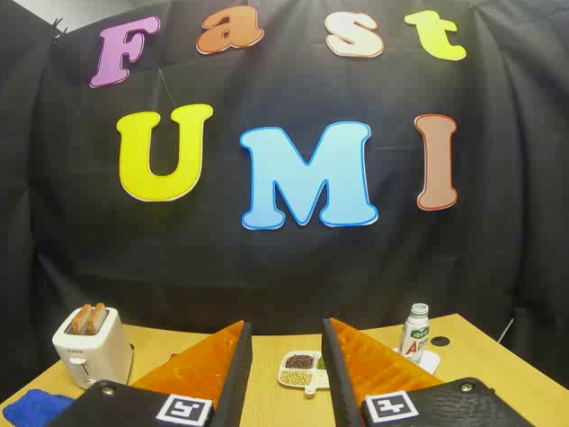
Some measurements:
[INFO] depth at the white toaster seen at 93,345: 0.408 metres
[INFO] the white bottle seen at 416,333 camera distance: 0.535 metres
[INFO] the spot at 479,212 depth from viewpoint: 0.775 metres
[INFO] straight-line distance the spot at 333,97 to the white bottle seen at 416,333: 0.717 metres
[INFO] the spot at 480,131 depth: 0.771 metres
